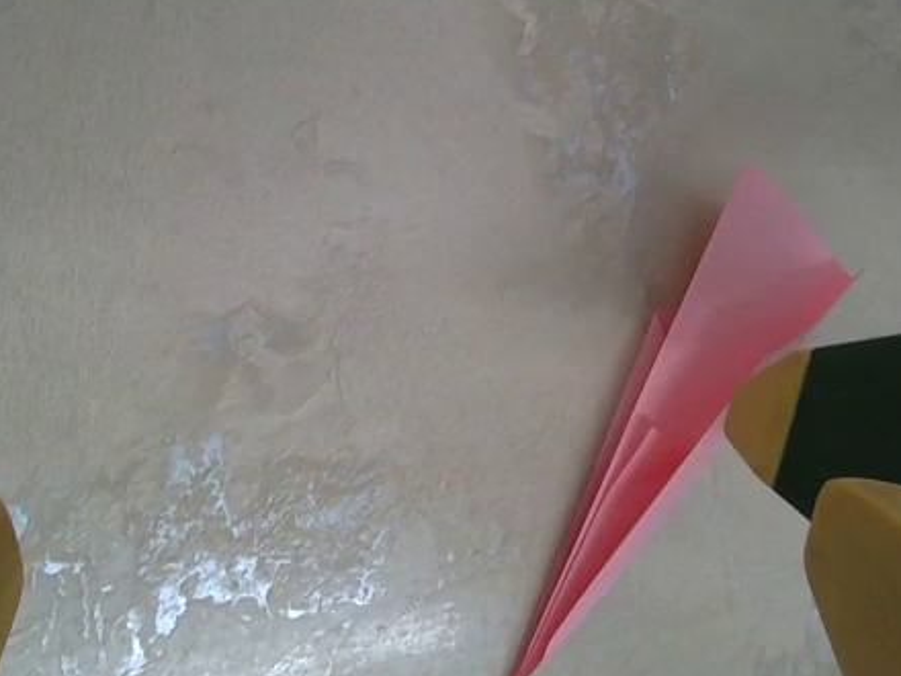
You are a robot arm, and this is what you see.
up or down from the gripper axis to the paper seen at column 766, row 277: down
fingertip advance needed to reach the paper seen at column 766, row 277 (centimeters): 20.4
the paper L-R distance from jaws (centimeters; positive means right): 14.3
